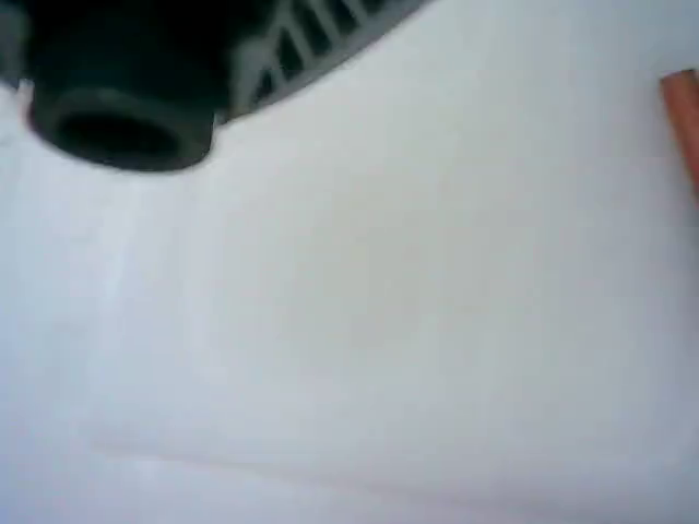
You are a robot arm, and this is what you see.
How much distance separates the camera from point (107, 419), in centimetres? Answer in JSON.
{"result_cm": 22.9}
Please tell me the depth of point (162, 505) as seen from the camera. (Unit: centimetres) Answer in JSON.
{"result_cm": 22.1}
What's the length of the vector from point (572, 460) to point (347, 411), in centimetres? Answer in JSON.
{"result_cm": 10.6}
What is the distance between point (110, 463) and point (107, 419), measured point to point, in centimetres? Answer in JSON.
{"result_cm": 1.9}
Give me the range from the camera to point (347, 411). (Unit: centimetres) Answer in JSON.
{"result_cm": 23.2}
